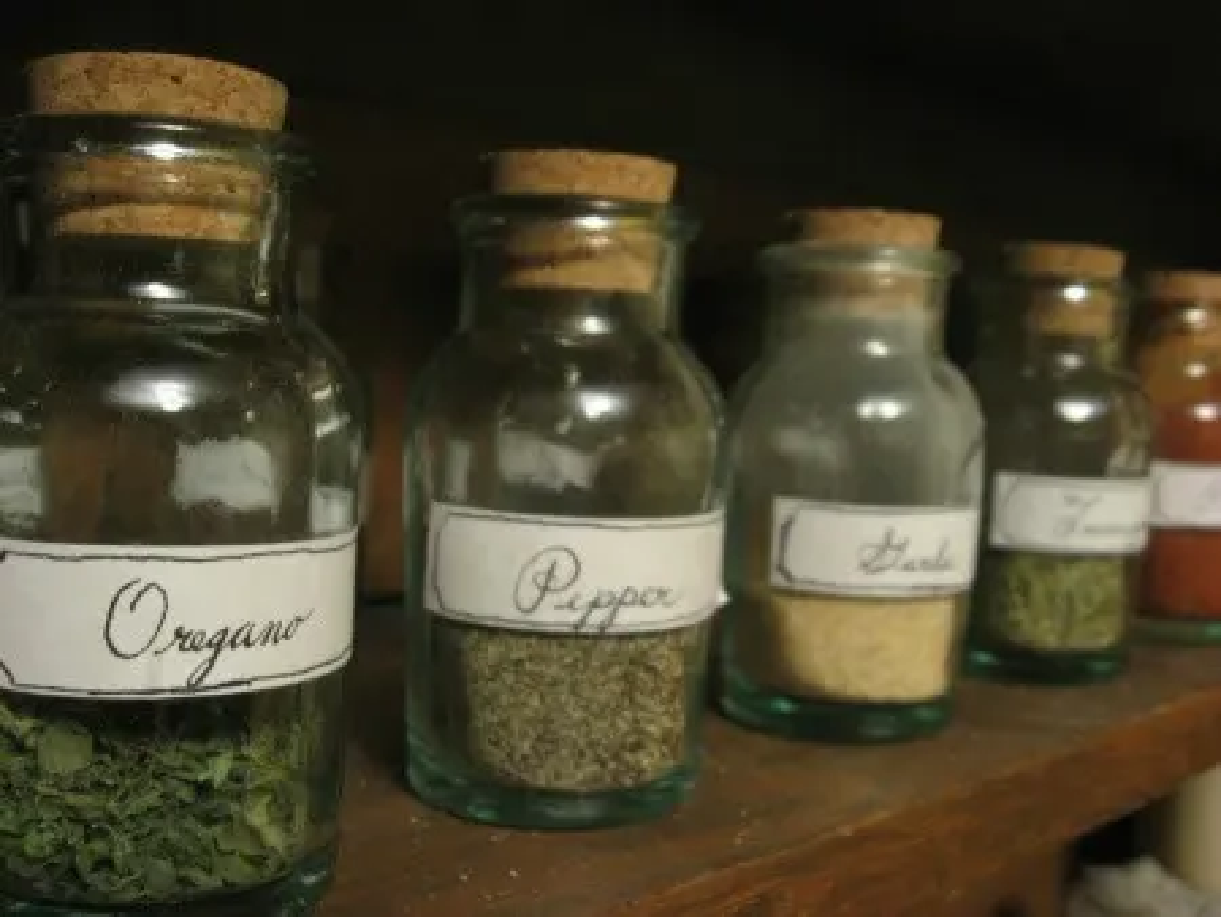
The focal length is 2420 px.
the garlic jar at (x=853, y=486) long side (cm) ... 10.1
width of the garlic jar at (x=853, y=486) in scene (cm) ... 4.7
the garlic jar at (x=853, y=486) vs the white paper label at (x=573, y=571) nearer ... white paper label
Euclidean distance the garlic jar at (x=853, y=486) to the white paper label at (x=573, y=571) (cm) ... 9.4
